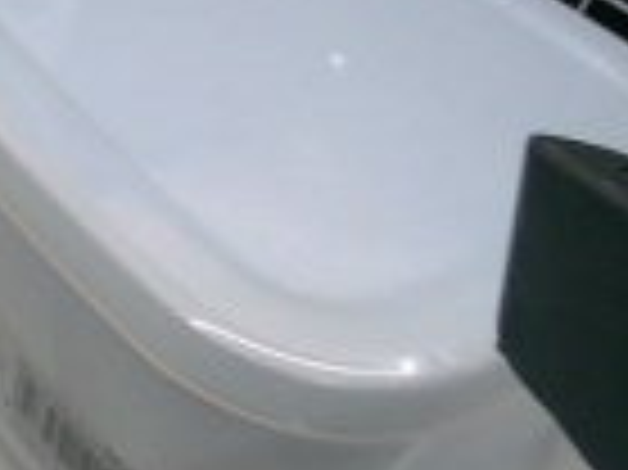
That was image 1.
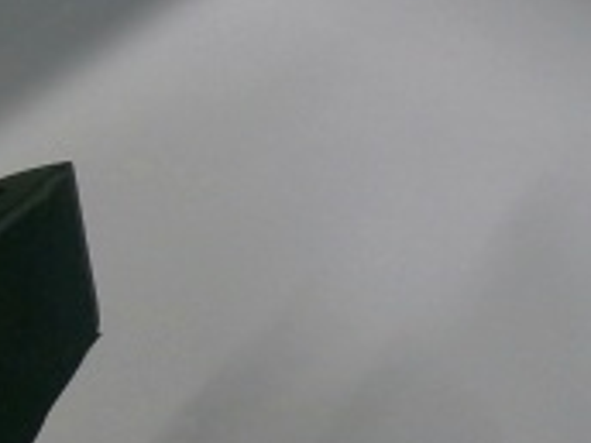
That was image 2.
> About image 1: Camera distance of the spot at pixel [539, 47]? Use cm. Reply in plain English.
It's roughly 19.6 cm from the lens.
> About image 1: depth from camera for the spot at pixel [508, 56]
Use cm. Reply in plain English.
Around 19.2 cm.
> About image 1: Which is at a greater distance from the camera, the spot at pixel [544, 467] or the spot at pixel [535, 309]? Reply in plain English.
The more distant is the spot at pixel [544, 467].
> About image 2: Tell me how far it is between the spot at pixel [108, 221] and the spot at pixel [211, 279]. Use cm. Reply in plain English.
Just about 2.5 cm.
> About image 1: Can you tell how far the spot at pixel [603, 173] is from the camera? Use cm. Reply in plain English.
The camera is 9.7 cm from the spot at pixel [603, 173].
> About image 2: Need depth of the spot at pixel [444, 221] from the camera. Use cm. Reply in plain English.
I'd say 14.8 cm.
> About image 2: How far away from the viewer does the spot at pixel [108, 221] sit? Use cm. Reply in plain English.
Looks like 15.3 cm.
